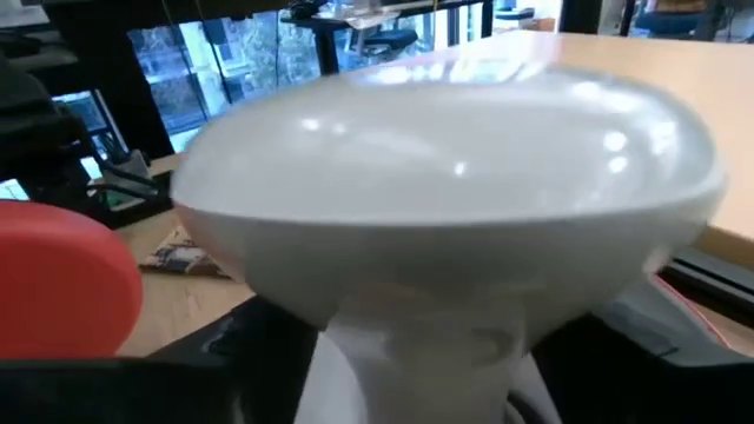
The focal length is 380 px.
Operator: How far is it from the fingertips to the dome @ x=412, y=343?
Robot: 4.0cm.
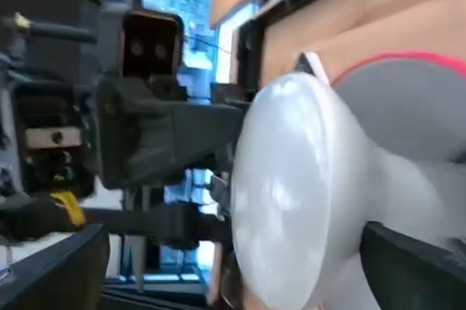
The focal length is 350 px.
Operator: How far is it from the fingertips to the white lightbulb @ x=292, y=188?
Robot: 2.3cm.
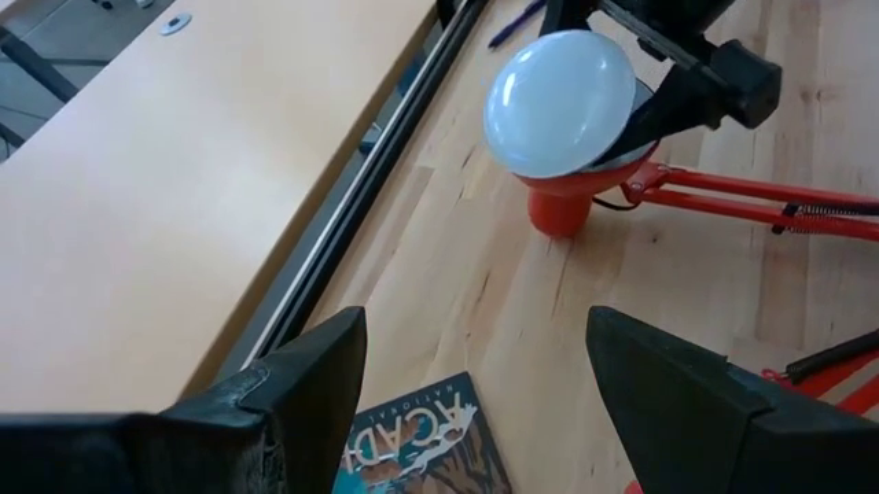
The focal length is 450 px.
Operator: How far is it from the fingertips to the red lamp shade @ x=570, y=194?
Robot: 22.3cm.
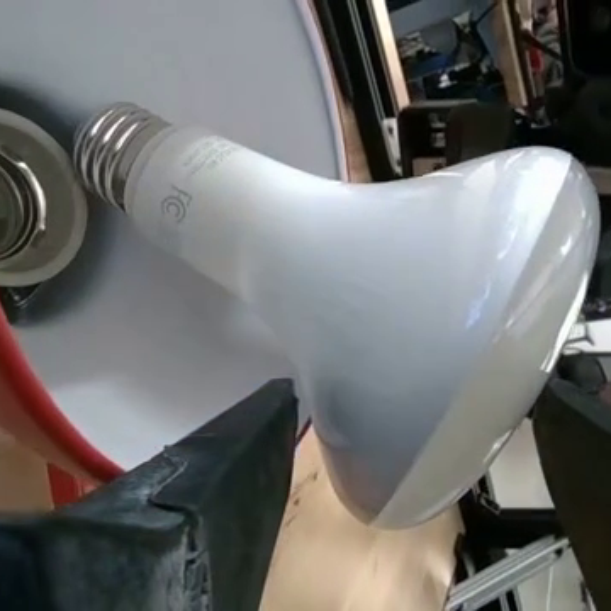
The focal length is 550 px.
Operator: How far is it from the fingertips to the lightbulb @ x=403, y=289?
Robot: 2.7cm.
